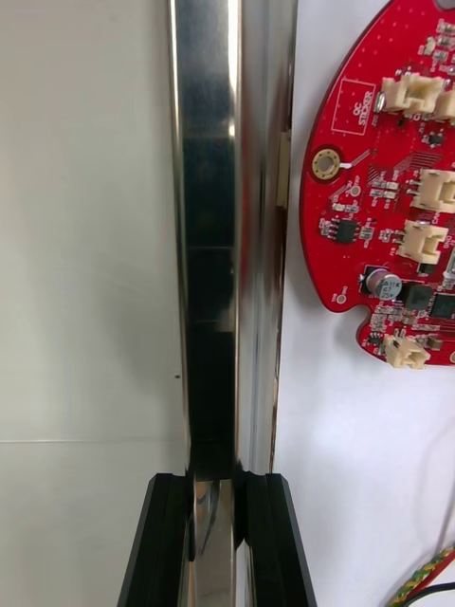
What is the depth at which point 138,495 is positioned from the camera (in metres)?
0.182

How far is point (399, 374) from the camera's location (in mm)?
161

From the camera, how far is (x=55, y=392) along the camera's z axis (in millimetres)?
159

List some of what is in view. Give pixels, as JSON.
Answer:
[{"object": "metal tray", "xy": [209, 236]}]
